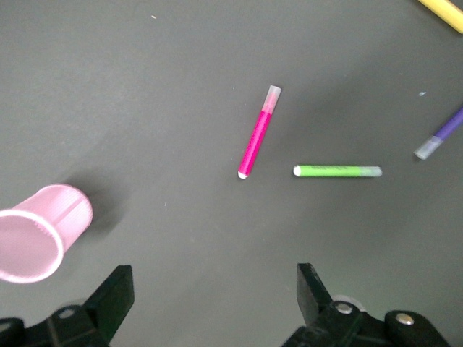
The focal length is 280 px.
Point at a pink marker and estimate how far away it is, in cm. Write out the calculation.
Pixel: (264, 118)
Endpoints: (241, 177), (276, 87)
Size in the image = sqrt((276 - 241)^2 + (177 - 87)^2) = 97 px
Physical size ≈ 13.3 cm
Distance = focal length * physical size / size in the image = 280 * 13.3 / 97 = 38.4 cm
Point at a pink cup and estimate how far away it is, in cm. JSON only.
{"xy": [26, 249], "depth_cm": 36.0}
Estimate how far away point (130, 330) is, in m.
0.471
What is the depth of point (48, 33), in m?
0.336
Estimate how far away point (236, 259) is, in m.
0.451
